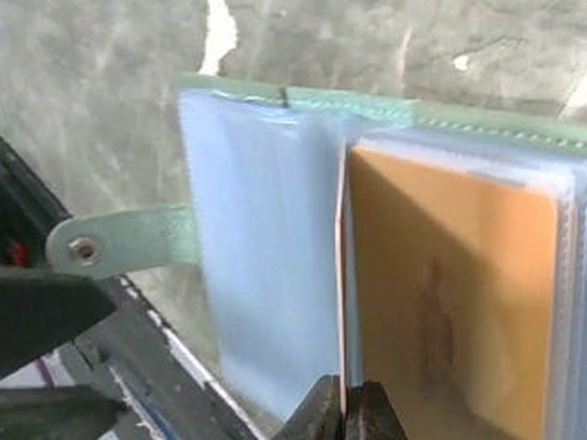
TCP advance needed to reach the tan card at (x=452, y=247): 1.1 cm.
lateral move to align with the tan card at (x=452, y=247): 1.7 cm right.
